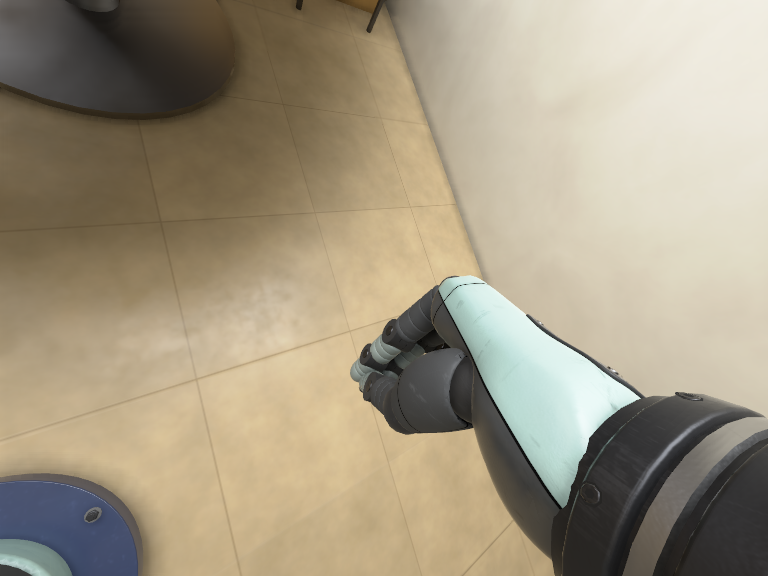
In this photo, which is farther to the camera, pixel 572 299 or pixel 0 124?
pixel 572 299

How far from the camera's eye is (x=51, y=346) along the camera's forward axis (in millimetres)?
627

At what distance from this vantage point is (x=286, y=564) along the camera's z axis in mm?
730

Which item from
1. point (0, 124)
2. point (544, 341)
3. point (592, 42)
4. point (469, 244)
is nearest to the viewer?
point (544, 341)

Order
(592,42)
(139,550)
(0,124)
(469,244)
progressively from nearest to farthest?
(139,550) → (0,124) → (592,42) → (469,244)

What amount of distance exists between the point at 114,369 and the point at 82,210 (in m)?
0.41

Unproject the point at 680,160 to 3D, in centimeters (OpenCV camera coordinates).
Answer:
(80.3, -34.5, 75.8)

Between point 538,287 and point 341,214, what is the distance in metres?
0.85

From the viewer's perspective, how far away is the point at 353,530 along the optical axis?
825 millimetres

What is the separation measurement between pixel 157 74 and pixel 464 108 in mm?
1146

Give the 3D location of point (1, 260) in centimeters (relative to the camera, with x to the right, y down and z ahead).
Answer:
(-85.1, -6.1, 62.3)

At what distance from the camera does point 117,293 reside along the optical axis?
0.70 m

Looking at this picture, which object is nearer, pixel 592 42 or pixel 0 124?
pixel 0 124

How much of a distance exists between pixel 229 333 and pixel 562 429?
34.82 inches

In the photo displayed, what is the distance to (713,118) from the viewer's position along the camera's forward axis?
2.292ft

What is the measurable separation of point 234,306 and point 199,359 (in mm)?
165

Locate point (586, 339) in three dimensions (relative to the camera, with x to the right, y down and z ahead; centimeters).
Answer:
(75.3, 19.1, 104.1)

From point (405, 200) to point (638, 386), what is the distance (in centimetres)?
109.2

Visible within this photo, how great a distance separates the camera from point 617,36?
81.2cm

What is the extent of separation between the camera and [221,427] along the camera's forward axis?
0.74 meters

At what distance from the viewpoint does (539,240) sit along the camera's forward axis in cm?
111.1

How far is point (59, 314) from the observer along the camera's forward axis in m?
0.65

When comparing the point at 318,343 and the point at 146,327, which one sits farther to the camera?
the point at 318,343
